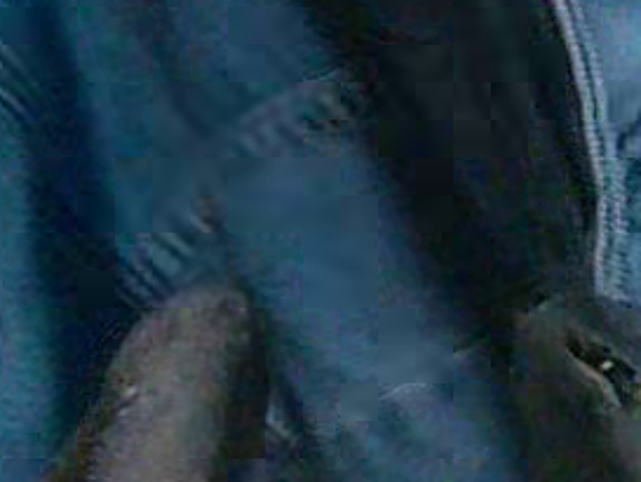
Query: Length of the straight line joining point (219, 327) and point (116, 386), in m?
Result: 0.013
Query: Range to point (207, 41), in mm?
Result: 157
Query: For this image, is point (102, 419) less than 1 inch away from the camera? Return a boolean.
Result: False
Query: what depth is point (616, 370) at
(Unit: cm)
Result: 7.7
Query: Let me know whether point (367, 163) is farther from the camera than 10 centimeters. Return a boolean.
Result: True
